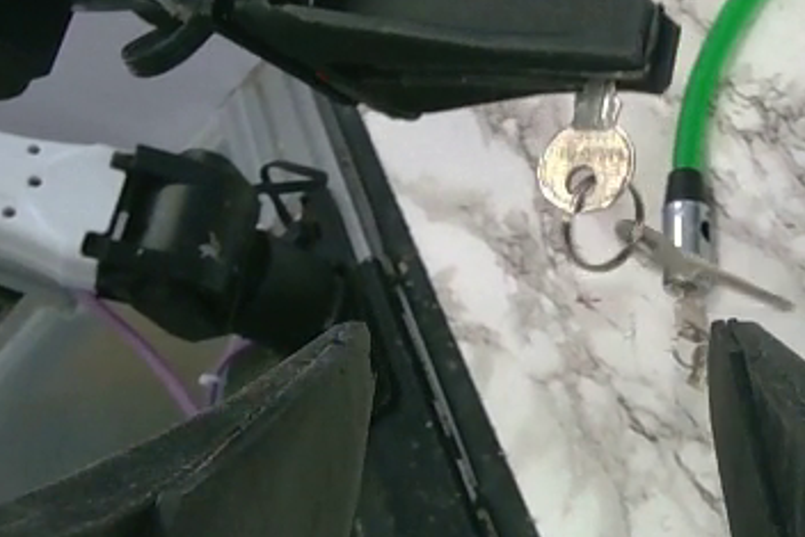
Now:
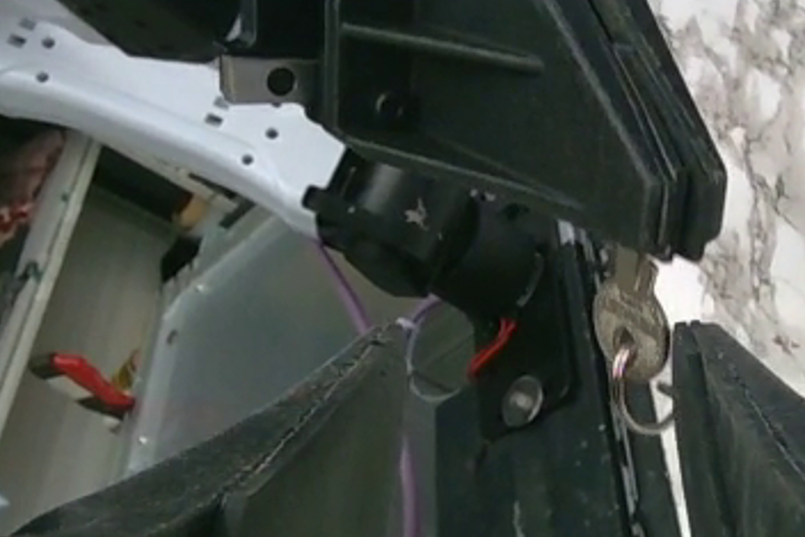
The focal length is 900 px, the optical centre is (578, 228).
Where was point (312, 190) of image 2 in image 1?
[91, 236]
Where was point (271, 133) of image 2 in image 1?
[33, 182]
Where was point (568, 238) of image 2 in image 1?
[365, 257]
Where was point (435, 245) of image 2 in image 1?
[230, 278]
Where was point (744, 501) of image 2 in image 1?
on the gripper
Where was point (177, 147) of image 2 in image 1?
out of view
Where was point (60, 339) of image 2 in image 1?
out of view
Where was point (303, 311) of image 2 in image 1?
[91, 398]
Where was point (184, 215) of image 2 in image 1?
out of view
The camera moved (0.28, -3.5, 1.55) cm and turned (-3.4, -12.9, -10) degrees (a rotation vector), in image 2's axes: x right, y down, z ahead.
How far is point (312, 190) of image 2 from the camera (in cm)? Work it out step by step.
In image 1: (91, 236)
Lens distortion: small
Without the rotation = (91, 236) rotated by (3.4, 12.9, 10) degrees = (336, 123)
Shift in y = 123 - 190 = -67 px
Pixels from centre = 123 - 228 = -105 px
Depth = (focal length · move down - pixels from centre · move ahead) / shift = (900 · (-3.5) - (-105) · 1.55) / (-67) = (-3150 - (-162.75)) / (-67) = -2987.25 / (-67) = 44.6 cm
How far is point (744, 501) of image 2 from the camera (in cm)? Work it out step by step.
In image 1: it moves with the camera, so can't triangulate
Depth ≈ 8.7 cm
